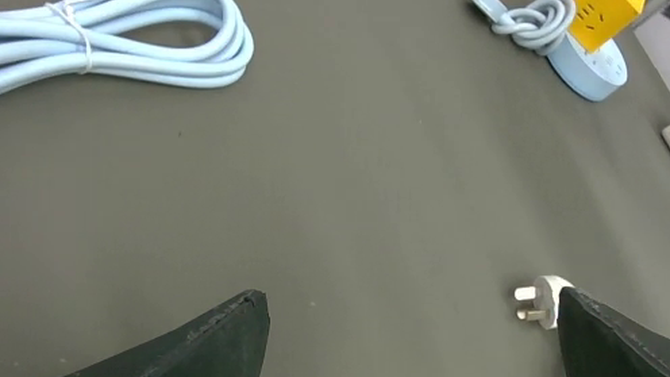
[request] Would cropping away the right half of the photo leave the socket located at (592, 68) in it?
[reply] no
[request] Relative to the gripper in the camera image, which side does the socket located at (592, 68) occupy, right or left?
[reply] right
